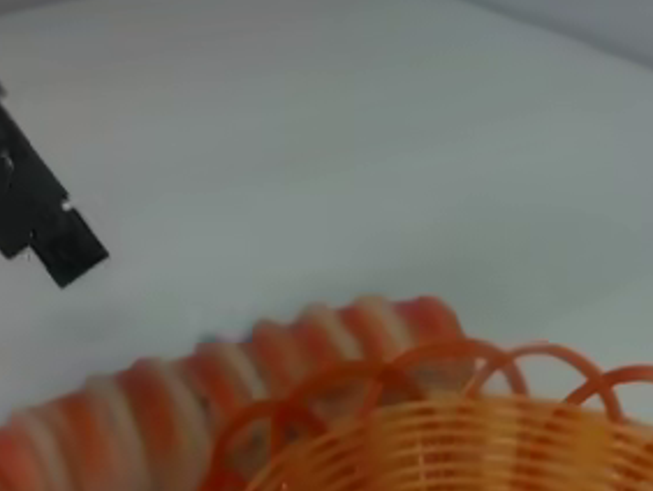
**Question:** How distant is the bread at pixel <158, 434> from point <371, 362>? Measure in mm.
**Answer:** 60 millimeters

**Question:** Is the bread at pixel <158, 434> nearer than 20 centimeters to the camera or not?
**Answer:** Nope

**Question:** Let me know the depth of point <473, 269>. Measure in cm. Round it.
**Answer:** 51 centimeters

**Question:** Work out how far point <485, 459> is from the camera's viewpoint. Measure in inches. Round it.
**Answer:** 14 inches

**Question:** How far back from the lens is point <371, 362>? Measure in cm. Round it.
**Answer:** 38 centimeters

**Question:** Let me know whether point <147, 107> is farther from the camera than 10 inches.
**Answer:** Yep

